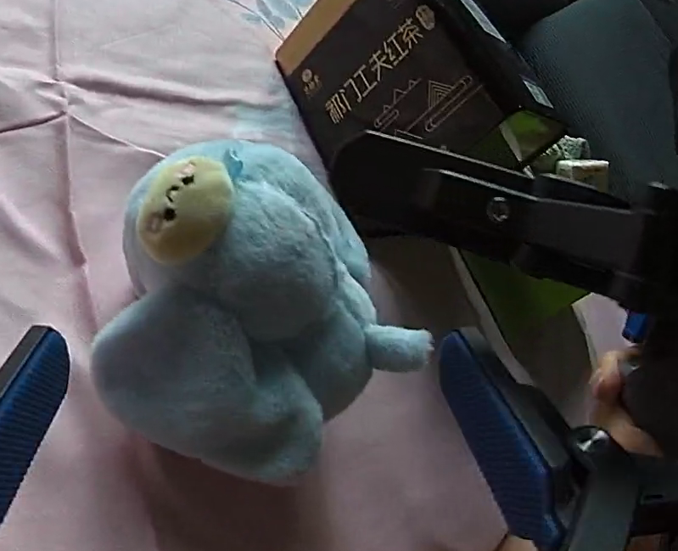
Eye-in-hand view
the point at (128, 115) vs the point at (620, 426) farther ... point at (128, 115)
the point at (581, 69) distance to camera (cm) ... 85
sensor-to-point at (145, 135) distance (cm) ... 23
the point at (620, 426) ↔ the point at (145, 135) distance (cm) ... 23
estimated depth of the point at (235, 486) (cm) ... 18
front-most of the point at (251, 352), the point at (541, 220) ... point at (541, 220)
